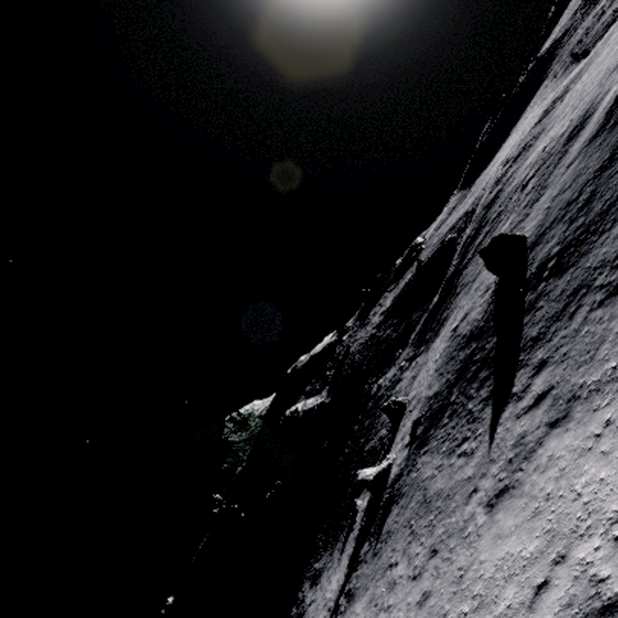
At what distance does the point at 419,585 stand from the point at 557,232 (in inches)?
380

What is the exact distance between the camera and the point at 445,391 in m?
17.4

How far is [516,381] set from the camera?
11387 millimetres

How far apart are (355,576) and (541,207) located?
13464 millimetres

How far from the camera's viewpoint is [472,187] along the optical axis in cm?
4764

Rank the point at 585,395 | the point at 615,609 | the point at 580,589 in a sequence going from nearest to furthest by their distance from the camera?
the point at 615,609 < the point at 580,589 < the point at 585,395

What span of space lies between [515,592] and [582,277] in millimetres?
6716

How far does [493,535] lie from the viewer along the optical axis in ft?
27.3

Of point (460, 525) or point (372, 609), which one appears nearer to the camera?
point (460, 525)

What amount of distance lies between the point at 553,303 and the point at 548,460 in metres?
4.86

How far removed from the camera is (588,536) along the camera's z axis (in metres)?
5.92

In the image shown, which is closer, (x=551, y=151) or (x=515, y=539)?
(x=515, y=539)

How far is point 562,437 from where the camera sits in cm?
804

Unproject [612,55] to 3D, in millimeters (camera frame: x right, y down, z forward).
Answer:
(12987, -11012, 20328)

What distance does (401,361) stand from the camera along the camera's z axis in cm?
3380

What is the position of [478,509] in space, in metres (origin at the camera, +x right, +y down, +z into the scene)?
(2.99, 3.41, 9.53)

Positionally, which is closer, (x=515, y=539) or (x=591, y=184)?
(x=515, y=539)

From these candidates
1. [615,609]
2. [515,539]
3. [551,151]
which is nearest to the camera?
[615,609]

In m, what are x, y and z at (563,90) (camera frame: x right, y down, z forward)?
(15.69, -13.70, 29.37)

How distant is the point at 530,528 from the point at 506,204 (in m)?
19.6

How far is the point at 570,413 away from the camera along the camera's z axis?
27.2ft

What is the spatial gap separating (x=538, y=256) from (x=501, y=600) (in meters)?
10.3

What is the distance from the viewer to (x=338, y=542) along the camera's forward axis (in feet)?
86.7
